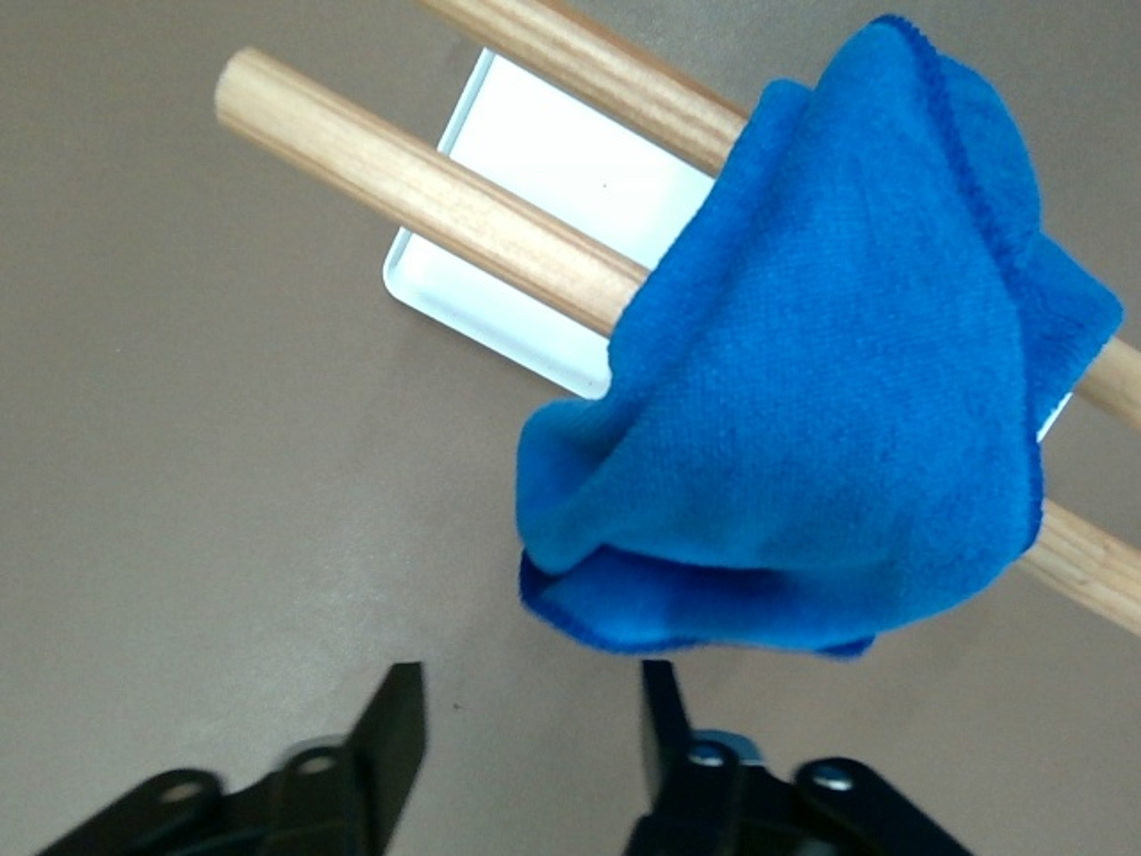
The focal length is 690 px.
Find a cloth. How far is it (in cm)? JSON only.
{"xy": [840, 391], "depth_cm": 10.9}
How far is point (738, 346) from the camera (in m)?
0.109
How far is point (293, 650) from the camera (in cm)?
28.6
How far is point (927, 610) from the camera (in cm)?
12.7
